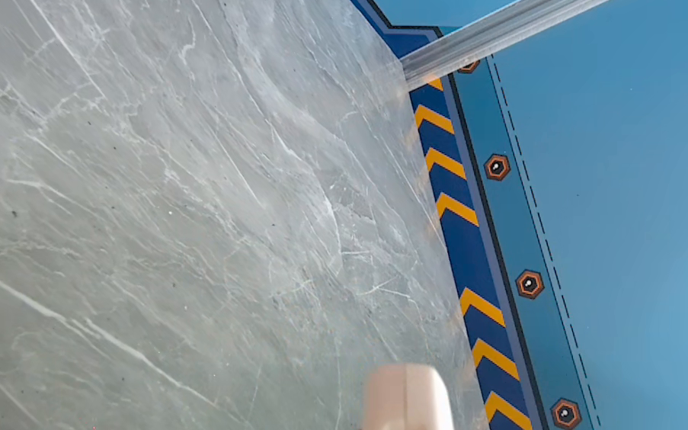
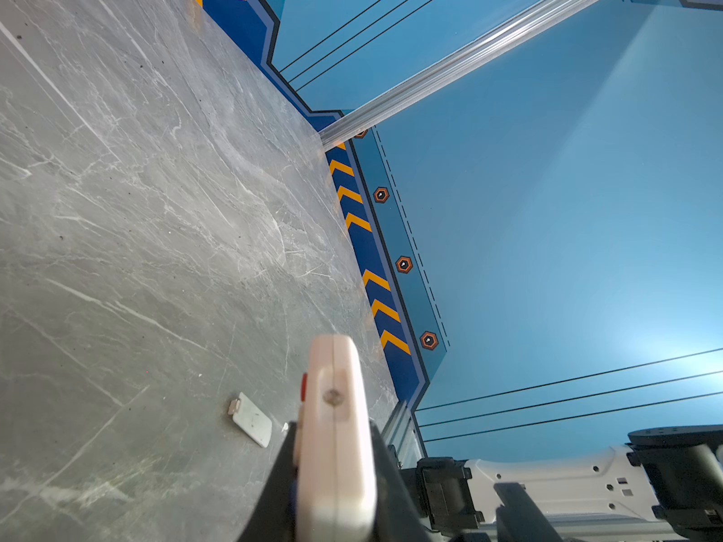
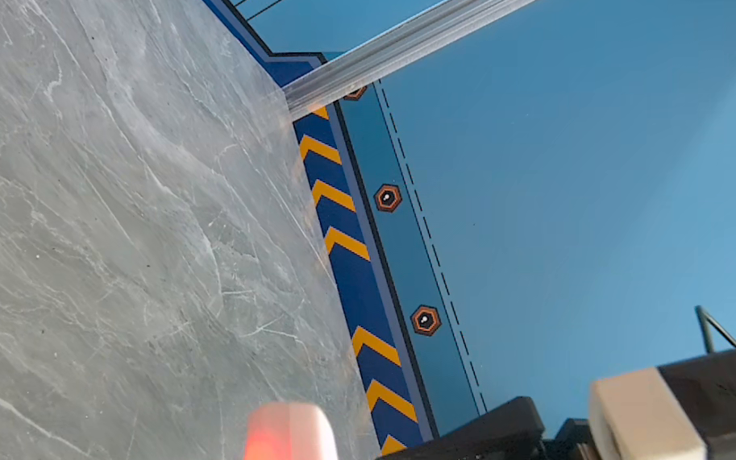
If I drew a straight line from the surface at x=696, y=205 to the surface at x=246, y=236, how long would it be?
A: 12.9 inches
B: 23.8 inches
B: 23.8 inches
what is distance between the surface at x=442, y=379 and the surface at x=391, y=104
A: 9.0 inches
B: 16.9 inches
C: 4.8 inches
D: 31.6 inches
B: 16.9 inches
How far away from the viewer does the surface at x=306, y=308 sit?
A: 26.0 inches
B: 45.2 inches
A: 26.0 inches
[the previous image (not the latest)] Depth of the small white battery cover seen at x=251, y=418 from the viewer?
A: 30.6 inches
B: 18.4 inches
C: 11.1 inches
C: 11.1 inches
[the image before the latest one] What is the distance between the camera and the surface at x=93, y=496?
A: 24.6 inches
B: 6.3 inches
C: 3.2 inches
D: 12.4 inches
B: 6.3 inches
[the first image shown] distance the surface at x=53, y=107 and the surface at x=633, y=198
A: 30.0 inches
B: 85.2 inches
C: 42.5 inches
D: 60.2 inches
A: 30.0 inches
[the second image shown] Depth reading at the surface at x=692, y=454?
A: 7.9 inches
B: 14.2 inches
B: 14.2 inches
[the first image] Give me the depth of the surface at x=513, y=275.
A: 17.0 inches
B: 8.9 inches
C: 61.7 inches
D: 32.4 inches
D: 32.4 inches
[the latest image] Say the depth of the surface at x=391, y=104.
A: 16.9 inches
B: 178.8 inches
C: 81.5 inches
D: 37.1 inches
D: 37.1 inches
